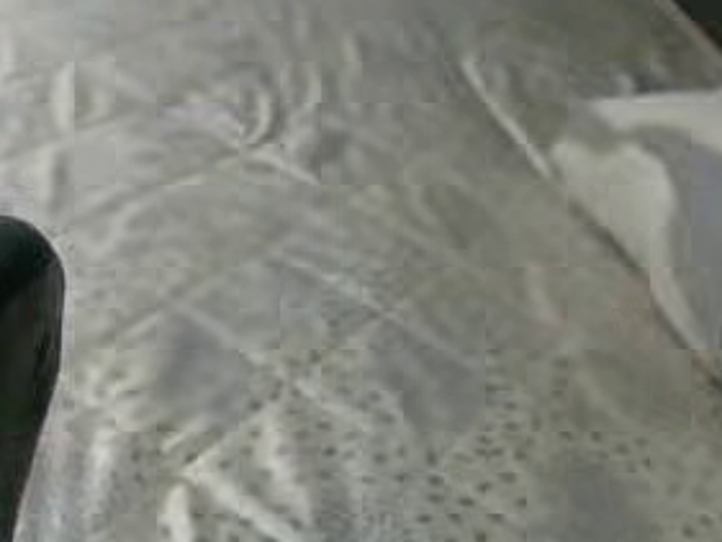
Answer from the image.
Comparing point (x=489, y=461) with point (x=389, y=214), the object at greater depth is point (x=389, y=214).
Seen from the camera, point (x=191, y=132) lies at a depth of 848 millimeters.
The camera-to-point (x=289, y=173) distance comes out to 828 millimeters.
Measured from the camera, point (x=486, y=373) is 689 millimeters away.
